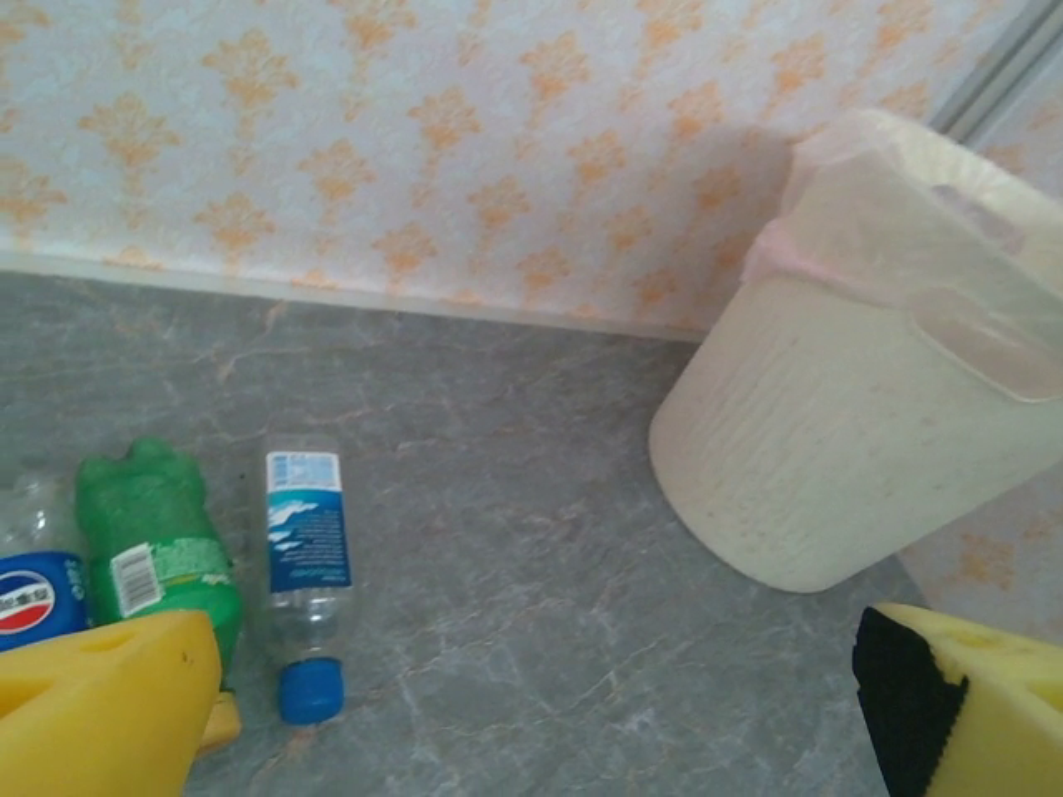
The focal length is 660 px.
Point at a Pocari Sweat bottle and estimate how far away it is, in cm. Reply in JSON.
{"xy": [308, 618], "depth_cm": 32.5}
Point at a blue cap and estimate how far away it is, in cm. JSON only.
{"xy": [311, 684], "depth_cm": 31.2}
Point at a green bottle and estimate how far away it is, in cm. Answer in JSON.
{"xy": [156, 555], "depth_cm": 30.5}
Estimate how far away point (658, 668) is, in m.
0.441
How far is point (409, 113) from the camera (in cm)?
49.7
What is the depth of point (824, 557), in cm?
49.3
